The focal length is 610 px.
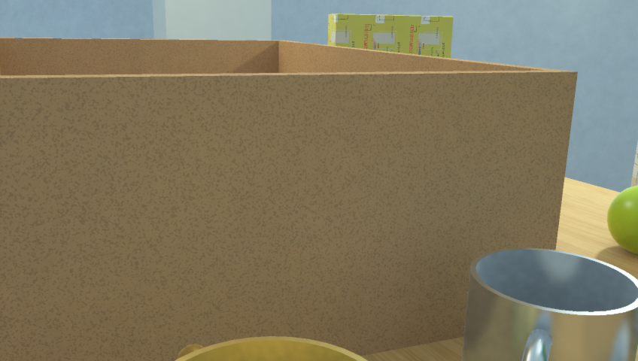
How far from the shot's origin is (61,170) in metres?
0.28

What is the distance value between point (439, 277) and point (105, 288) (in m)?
0.20

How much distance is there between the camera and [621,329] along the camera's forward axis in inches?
10.68

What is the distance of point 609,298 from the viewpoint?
321mm

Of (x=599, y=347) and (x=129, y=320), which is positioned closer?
(x=599, y=347)

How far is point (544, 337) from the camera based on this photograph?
10.34 inches

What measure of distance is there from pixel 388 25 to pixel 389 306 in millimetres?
503

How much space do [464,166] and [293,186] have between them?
0.11 m

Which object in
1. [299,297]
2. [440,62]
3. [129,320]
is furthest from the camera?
[440,62]

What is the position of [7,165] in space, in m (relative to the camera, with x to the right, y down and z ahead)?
(-0.141, -0.007, 0.276)

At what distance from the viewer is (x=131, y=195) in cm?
29.9

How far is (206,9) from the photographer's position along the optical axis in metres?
2.08

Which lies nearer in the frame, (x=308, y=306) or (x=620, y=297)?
(x=620, y=297)

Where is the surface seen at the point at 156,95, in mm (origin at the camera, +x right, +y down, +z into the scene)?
(-78, -41, 291)

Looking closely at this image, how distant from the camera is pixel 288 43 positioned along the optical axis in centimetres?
86.1

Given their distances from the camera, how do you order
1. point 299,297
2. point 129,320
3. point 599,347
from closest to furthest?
point 599,347 < point 129,320 < point 299,297

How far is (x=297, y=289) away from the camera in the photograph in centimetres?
34.4

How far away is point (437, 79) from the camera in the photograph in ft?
1.13

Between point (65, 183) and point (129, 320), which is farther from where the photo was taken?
point (129, 320)

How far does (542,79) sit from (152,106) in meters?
0.23

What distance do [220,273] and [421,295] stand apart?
0.422ft

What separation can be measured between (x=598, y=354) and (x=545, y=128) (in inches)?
6.12

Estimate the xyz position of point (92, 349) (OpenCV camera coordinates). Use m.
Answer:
(-0.115, 0.086, 0.310)
